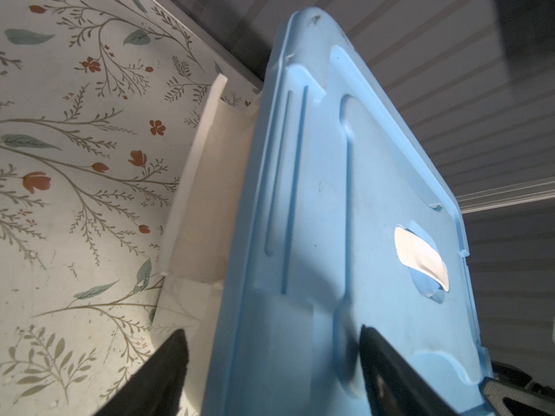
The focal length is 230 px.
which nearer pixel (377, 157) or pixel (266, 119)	pixel (266, 119)
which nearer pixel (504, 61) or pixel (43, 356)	pixel (43, 356)
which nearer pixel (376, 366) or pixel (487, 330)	pixel (376, 366)
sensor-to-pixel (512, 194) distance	60.3cm
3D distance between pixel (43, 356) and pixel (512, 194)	88.9cm
